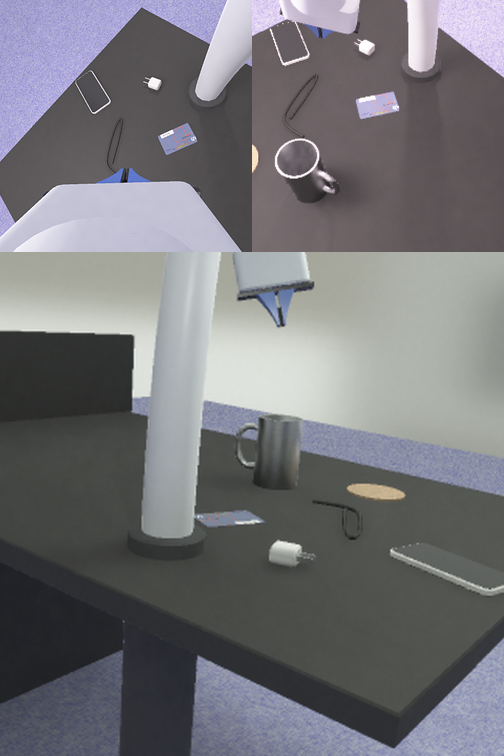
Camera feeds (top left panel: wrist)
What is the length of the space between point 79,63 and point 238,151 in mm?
1426

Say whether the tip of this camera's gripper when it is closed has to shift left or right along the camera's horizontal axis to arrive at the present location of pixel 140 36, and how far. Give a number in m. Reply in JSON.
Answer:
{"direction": "right", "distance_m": 0.047}

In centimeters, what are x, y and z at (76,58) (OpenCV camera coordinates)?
(-45.8, -62.2, 144.7)

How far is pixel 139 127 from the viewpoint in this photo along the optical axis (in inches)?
16.71

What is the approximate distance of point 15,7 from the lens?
1.90 m

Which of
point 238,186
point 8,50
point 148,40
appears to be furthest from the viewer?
point 8,50

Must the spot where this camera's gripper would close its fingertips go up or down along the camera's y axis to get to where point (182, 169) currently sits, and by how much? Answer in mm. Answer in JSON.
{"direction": "down", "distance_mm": 61}

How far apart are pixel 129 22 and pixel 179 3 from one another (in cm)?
109.3

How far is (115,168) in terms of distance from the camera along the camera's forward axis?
41.8 centimetres

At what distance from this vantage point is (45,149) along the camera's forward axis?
1.636ft

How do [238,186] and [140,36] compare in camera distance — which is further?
[140,36]

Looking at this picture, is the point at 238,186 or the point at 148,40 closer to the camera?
the point at 238,186

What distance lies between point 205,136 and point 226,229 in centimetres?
20.5

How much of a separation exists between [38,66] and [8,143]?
2.527 ft

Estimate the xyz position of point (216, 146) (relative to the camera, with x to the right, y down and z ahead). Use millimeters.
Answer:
(220, 49, 356)

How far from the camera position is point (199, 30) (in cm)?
114.7

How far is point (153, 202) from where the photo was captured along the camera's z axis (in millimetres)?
75

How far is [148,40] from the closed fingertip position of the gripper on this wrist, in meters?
0.46

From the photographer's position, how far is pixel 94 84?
0.49 metres

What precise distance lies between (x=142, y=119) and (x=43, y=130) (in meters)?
0.33

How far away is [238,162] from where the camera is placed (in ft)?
1.10

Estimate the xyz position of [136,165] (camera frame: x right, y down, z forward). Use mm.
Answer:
(29, 105, 403)

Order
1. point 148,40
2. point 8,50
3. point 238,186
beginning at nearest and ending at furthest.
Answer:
point 238,186 → point 148,40 → point 8,50

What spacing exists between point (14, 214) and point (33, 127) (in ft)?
0.87

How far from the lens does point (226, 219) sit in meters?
0.32

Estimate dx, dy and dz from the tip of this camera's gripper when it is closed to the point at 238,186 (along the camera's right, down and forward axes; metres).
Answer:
(0.251, 0.089, 0.172)
